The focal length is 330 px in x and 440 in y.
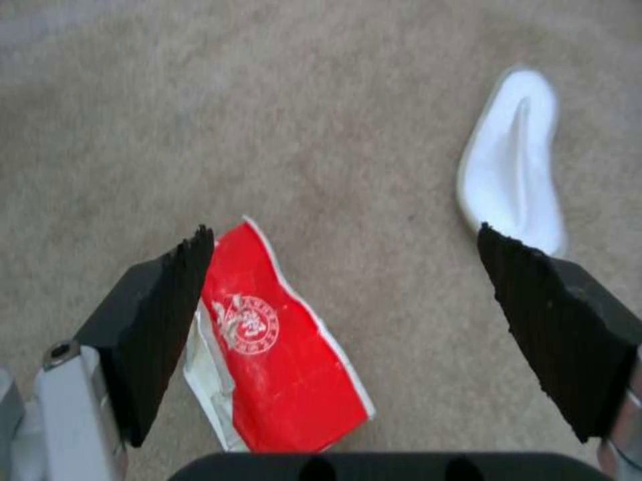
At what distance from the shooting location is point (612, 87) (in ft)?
1.715

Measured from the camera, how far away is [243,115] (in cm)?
38.9

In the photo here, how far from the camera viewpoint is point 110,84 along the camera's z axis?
38.9cm

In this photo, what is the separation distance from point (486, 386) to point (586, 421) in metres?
0.200

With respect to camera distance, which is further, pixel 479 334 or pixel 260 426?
pixel 479 334

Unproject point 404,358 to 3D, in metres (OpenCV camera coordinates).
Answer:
(0.066, 0.073, 0.264)

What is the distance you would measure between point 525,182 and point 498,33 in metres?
0.350

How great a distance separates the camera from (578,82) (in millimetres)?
521

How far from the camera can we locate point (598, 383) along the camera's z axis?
0.077 meters

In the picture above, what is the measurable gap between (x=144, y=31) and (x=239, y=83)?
6.28 inches

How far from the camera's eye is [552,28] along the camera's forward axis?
609 mm

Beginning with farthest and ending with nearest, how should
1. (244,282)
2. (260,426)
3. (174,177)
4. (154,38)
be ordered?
(154,38) → (174,177) → (244,282) → (260,426)

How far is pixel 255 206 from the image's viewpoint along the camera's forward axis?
0.324m

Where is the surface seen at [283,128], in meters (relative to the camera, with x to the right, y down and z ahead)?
(-0.047, -0.098, 0.385)

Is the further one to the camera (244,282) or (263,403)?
(244,282)

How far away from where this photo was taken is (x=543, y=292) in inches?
3.70

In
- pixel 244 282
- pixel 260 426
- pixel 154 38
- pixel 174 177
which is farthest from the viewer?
pixel 154 38

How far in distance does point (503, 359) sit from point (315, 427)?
0.174 metres

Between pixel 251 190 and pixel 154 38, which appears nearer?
pixel 251 190

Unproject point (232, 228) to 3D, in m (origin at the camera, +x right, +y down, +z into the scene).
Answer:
(-0.085, -0.007, 0.308)

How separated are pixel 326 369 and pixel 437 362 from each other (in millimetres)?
100

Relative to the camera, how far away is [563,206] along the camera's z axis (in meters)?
0.374
